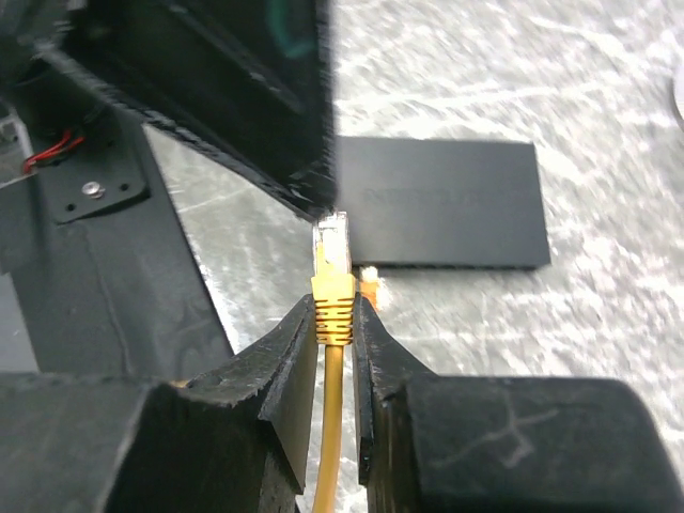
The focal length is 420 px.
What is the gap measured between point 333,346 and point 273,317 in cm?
17.8

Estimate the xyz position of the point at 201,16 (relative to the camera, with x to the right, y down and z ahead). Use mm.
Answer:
(-33, -54, 94)

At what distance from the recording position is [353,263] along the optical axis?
0.295 metres

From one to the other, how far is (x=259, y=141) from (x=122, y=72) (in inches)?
1.39

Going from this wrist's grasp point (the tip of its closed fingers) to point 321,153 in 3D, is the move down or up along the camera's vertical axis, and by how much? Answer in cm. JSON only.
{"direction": "up", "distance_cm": 4.8}

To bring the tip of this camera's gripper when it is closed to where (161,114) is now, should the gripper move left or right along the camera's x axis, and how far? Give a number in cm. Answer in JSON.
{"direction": "left", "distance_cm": 3.9}

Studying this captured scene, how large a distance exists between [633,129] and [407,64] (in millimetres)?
208

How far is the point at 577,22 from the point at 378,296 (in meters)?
0.331

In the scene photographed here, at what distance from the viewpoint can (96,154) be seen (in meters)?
0.320

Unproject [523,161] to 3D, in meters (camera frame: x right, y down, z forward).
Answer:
(0.133, -0.071, 0.323)

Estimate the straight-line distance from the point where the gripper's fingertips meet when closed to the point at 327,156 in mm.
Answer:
54

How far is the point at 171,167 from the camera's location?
331 millimetres

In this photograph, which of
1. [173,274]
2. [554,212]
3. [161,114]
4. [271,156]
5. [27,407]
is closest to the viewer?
[27,407]

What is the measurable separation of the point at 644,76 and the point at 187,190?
0.420 m

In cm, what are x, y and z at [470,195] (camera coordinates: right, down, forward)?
(9.0, -4.4, 31.2)

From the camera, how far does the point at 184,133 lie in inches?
4.03

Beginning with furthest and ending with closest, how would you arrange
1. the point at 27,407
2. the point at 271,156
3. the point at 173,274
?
the point at 173,274
the point at 271,156
the point at 27,407

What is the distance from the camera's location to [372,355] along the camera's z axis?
0.091 m

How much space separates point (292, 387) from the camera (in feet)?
0.273

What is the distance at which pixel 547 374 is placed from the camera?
0.994 feet

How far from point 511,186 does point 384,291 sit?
0.408ft

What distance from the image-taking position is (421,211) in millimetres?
306

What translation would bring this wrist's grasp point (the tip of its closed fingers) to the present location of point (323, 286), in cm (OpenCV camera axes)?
(-0.3, -0.8, -1.6)

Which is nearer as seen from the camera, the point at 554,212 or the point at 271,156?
the point at 271,156

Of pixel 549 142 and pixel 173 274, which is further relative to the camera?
pixel 549 142

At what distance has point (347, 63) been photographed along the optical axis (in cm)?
36.8

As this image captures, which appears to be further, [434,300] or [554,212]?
[554,212]
